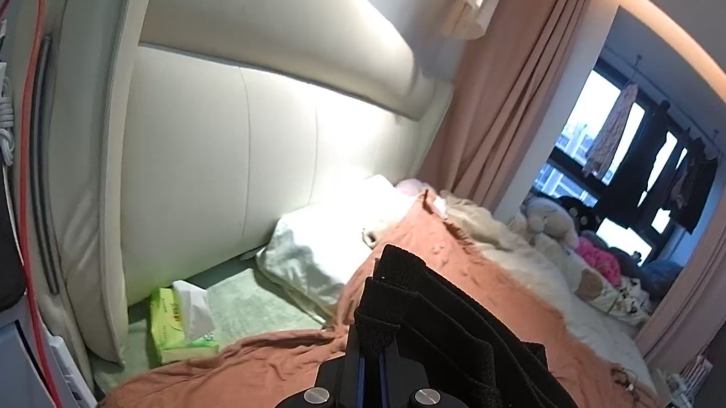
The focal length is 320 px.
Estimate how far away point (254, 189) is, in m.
0.515
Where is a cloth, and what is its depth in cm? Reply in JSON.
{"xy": [603, 149], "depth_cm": 158.5}
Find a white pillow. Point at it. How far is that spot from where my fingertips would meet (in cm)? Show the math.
Where the fingertips would meet: at (367, 330), depth ≈ 13.1 cm
White pillow: at (315, 249), depth ≈ 61.9 cm
Ahead = object depth - fingertip depth = 61.9 - 13.1 = 48.8 cm
Right of the fingertips ≈ -10.2 cm
Down from the fingertips ≈ -3.2 cm
Distance = √(ahead² + right² + down²) = √(48.8² + (-10.2)² + (-3.2)²) = 50.0 cm
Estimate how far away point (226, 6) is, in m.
0.306
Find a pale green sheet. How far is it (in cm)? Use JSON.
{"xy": [246, 303], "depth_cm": 57.0}
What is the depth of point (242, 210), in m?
0.511
